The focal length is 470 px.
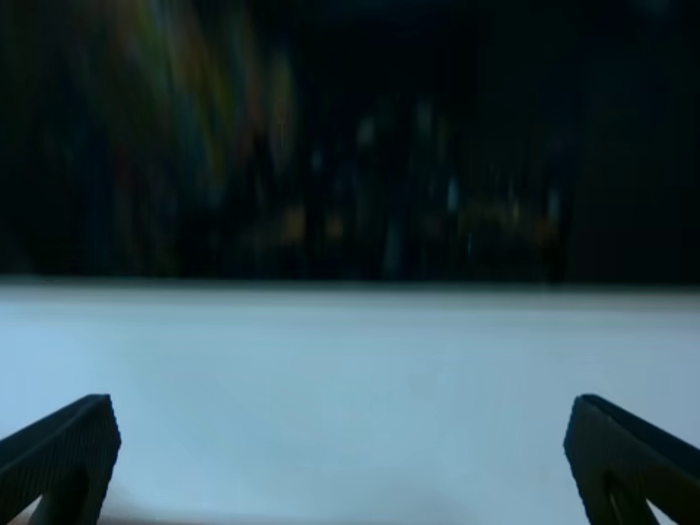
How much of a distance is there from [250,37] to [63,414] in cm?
76.7

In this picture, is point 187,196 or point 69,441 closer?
point 69,441

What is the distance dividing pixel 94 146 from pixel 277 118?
11.62 inches

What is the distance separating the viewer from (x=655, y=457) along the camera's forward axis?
73 millimetres

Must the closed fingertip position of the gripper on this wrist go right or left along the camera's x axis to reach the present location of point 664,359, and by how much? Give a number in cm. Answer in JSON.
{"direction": "right", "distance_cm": 40.6}

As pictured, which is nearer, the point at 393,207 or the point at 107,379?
the point at 107,379

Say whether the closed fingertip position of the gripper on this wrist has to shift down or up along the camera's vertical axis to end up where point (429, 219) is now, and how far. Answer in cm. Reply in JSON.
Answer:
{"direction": "up", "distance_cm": 10.5}

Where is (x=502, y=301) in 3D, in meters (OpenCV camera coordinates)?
(0.197, 0.050, 0.616)

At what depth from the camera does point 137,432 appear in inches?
27.30

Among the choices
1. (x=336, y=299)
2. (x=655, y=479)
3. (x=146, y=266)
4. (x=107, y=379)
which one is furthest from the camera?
(x=146, y=266)

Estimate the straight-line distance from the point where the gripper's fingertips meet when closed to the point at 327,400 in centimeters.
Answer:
58.2

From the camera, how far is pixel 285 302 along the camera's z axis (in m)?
0.635

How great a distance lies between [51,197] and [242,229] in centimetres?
31.1

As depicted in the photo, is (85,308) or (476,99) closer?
(85,308)

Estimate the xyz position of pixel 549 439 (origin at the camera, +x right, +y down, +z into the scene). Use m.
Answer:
(0.274, 0.244, 0.655)

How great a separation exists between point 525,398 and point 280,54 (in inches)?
24.93

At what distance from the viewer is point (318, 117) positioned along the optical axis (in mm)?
770

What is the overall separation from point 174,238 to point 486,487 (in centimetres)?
59.6

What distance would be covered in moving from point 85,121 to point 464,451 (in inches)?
30.04

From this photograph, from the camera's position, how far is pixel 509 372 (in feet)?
2.066

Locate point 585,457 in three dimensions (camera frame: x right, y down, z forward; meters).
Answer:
(0.044, 0.037, 0.090)

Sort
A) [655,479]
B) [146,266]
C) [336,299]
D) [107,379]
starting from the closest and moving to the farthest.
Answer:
[655,479], [336,299], [107,379], [146,266]

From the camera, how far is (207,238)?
0.742 meters

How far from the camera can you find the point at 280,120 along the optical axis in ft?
2.515

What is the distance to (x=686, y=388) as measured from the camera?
62.3 cm

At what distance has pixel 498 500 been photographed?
688mm

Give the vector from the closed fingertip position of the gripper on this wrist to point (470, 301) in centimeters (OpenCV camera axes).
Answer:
(15.8, 1.6, 52.4)
